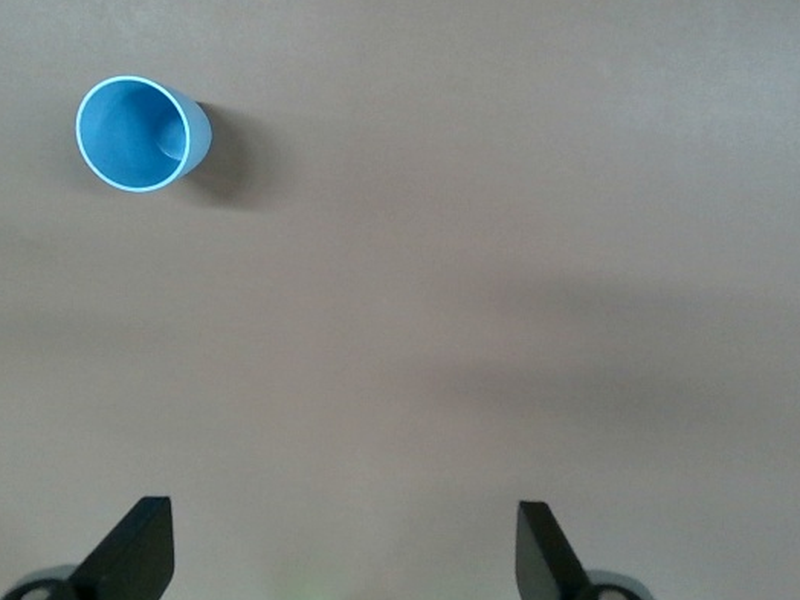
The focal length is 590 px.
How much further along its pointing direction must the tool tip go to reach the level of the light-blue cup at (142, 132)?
13.7 inches

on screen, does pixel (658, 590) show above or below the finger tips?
Below

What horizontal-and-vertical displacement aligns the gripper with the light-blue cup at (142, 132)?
Left: 7.5 inches, up: 6.3 inches

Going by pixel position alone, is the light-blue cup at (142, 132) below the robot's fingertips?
No

